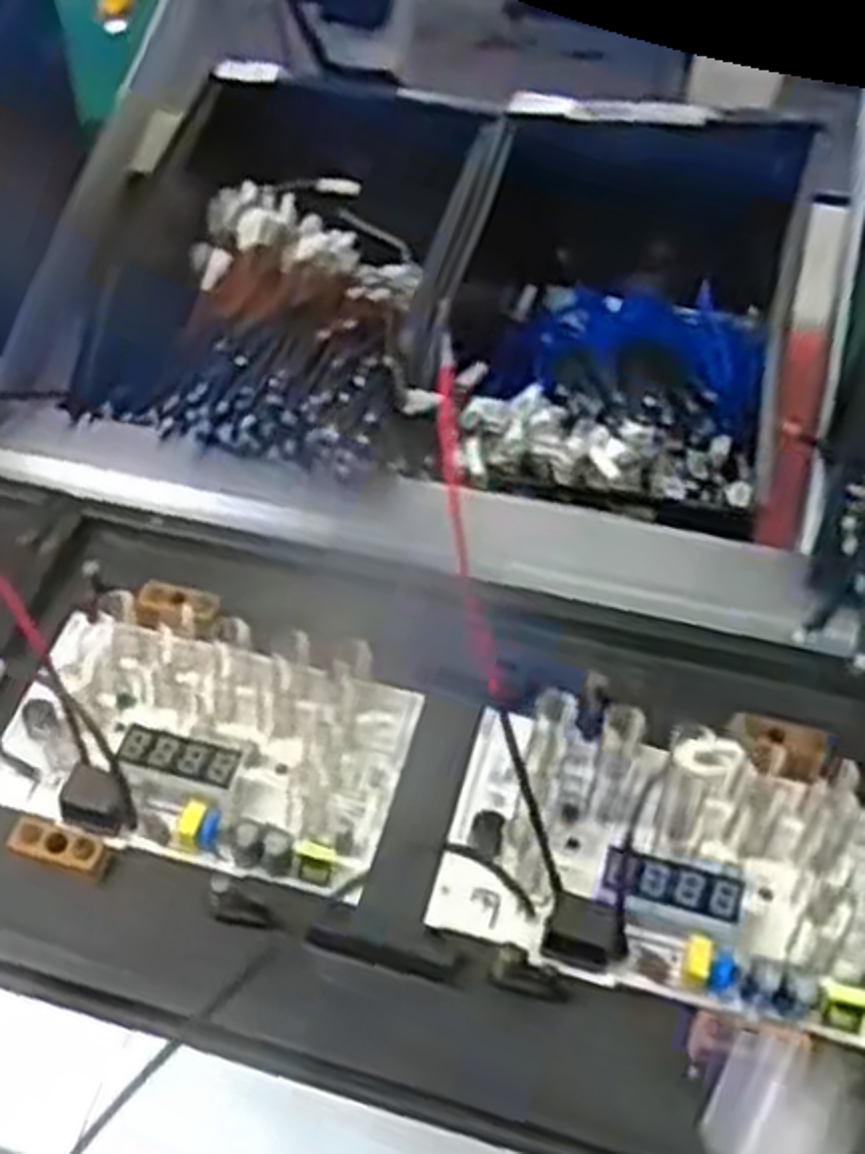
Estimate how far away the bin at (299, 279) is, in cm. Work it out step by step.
Edge pixels: (319, 80), (243, 458)
True size ≈ 18.8 cm
Apparent size = √((319 - 243)² + (458 - 80)²) = 386 px
Focal length ≈ 1330 px
Distance = focal length · true size / apparent size = 1330 · 18.8 / 386 = 64.8 cm
